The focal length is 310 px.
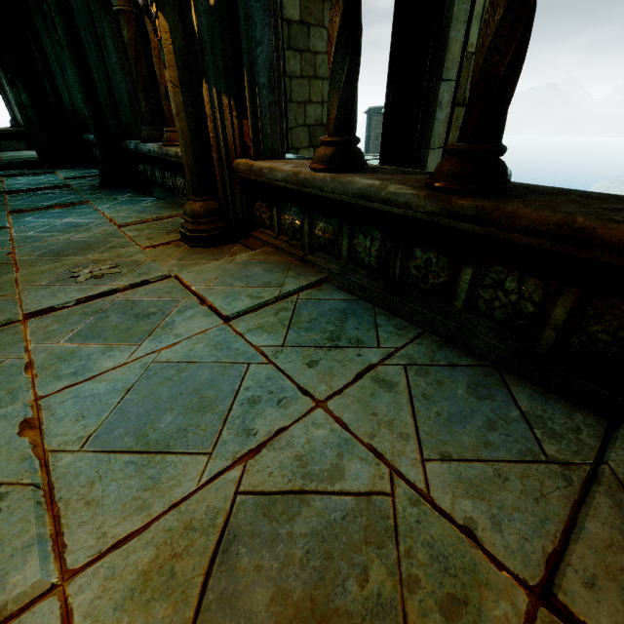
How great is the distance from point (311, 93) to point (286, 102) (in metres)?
0.86

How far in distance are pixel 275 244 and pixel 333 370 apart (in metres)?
1.72

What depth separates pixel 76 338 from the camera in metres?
1.90

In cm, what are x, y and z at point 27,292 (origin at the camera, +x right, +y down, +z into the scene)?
(-211, -14, 231)

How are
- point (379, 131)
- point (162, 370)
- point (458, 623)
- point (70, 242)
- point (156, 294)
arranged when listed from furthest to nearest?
point (379, 131) > point (70, 242) > point (156, 294) > point (162, 370) > point (458, 623)

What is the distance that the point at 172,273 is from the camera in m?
2.74

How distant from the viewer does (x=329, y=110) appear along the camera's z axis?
83.7 inches

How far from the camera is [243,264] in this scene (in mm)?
2732

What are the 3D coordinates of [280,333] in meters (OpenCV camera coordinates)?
(-0.20, 0.14, 1.92)

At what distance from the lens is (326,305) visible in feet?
7.23

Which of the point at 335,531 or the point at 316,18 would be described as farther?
the point at 316,18

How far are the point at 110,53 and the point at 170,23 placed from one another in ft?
11.8

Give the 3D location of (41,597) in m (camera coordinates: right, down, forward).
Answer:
(-0.76, 0.80, 0.87)

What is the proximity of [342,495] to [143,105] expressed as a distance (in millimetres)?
5767

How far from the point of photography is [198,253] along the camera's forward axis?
3.15m

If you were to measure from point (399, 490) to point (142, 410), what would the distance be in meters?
1.14

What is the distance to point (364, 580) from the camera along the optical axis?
35.5 inches

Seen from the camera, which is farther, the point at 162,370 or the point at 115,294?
the point at 115,294

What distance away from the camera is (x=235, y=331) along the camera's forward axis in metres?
1.95

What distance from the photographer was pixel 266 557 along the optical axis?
951mm

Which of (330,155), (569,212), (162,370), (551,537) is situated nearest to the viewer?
(551,537)

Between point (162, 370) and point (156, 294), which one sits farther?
point (156, 294)

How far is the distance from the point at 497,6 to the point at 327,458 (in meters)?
1.98
